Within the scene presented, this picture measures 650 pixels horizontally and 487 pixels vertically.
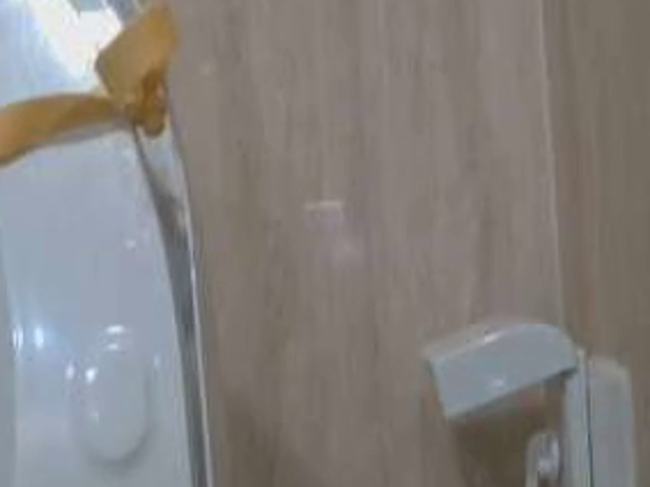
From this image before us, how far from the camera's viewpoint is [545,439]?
0.600 m

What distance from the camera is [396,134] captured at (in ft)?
2.247

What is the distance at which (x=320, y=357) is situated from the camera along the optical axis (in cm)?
66.9

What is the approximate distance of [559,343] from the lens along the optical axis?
1.846 ft

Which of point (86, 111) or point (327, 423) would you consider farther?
point (327, 423)

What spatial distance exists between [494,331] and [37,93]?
0.348 m

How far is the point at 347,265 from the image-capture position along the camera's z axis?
676mm

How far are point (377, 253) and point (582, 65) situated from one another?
0.709 ft

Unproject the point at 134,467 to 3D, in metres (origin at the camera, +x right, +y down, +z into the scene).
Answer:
(-0.084, 0.074, 0.330)

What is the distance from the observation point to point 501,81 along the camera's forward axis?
2.247 ft

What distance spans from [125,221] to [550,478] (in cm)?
39.8

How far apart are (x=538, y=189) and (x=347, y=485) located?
0.268 metres

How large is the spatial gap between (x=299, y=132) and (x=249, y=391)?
7.23 inches

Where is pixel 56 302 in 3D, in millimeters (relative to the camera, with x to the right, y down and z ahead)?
(-125, 21, 355)

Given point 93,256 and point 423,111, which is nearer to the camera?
point 93,256

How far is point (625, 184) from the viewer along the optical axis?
555 mm

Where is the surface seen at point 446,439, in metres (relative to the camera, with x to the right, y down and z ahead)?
(0.111, 0.133, 0.658)

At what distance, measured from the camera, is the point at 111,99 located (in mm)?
386

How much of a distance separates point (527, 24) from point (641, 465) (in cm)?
32.2

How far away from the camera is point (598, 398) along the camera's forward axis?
56.2 centimetres
